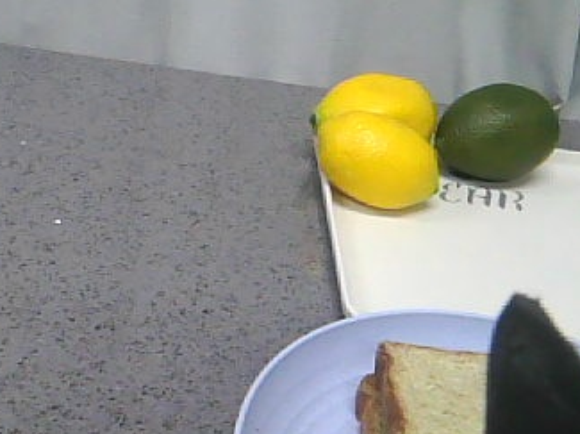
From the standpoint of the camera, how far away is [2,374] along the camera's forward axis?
0.373 meters

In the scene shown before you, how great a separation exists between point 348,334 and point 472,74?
0.413 m

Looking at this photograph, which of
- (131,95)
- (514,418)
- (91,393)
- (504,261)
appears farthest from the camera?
(131,95)

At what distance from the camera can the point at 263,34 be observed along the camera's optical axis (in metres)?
0.725

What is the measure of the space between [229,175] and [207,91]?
14.6 cm

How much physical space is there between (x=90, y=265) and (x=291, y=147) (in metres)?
0.216

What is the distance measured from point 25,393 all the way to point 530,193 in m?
0.390

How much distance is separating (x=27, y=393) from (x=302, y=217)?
226mm

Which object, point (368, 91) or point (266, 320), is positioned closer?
point (266, 320)

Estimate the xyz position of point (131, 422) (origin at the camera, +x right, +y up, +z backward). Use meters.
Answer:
(-0.066, -0.086, -0.362)

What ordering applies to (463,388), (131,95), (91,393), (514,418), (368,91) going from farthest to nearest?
1. (131,95)
2. (368,91)
3. (91,393)
4. (463,388)
5. (514,418)

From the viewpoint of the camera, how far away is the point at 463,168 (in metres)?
0.611

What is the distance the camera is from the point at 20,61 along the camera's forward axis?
0.683 metres

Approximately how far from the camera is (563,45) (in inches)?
28.75

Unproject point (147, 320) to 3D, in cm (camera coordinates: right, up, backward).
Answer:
(-7.0, -5.1, -42.5)

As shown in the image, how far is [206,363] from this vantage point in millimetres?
404

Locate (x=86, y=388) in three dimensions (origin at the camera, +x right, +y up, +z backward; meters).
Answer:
(-0.088, -0.074, -0.375)

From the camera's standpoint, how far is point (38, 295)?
42.6cm

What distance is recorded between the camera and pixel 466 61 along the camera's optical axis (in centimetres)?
74.6

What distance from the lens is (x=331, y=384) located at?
1.274 ft

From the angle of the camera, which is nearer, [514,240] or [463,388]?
[463,388]

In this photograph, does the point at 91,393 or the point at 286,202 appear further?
the point at 286,202

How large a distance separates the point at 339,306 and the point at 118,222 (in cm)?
13.6
